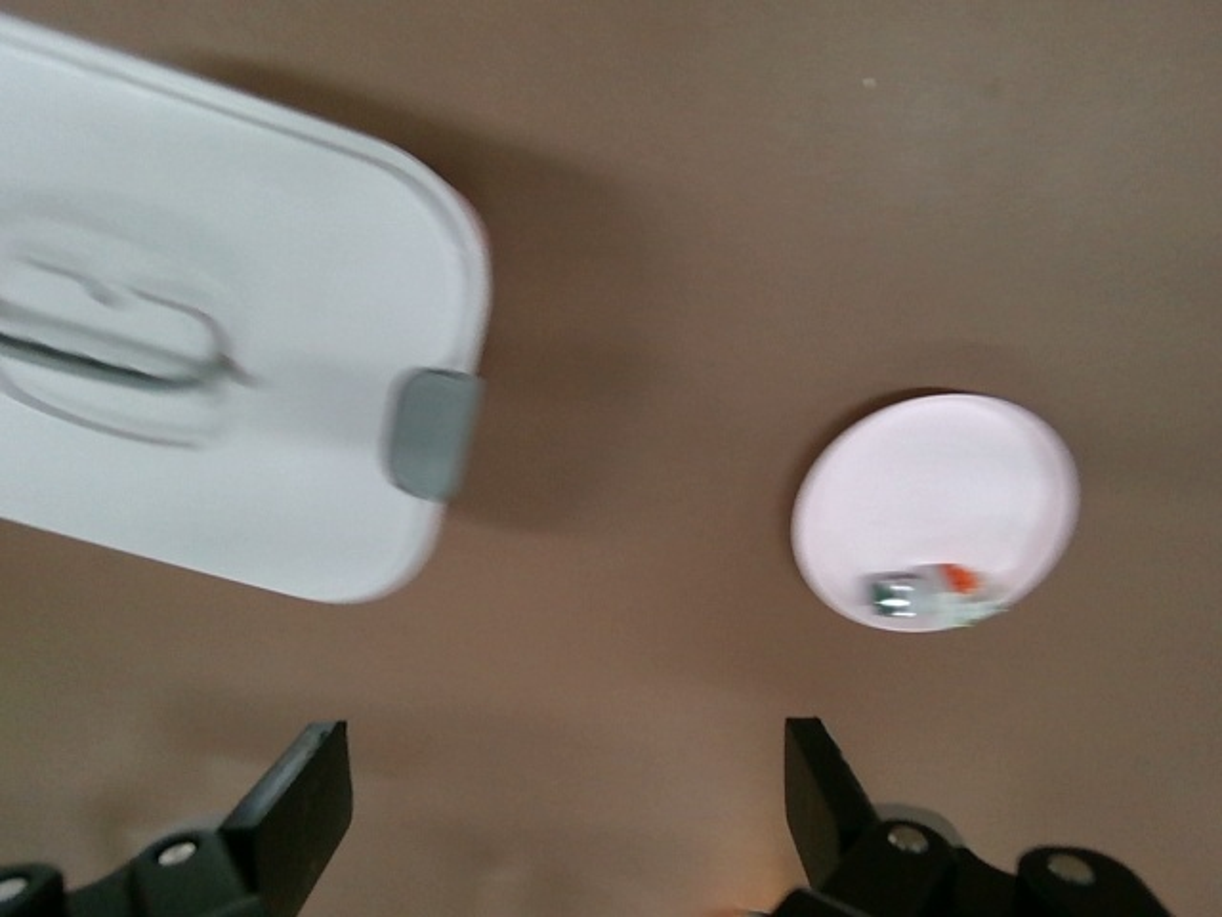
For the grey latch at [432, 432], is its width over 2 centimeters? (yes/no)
Yes
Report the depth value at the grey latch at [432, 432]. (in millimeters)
Roughly 343 millimeters
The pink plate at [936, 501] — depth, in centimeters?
Roughly 51.6 centimeters
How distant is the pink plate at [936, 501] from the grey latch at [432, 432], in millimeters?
Roughly 357 millimeters
